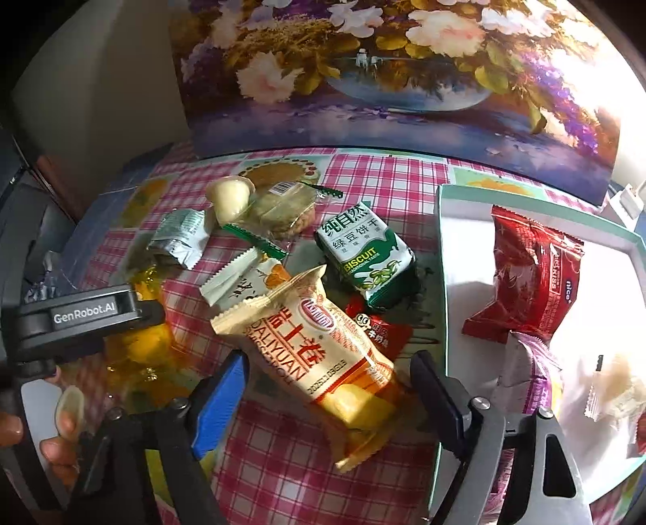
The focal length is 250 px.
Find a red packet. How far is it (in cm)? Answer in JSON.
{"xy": [386, 336], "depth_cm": 13.5}
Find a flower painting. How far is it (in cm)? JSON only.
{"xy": [384, 75], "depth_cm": 17.7}
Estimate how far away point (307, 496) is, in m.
0.10
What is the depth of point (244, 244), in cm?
20.4
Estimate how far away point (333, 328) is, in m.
0.10
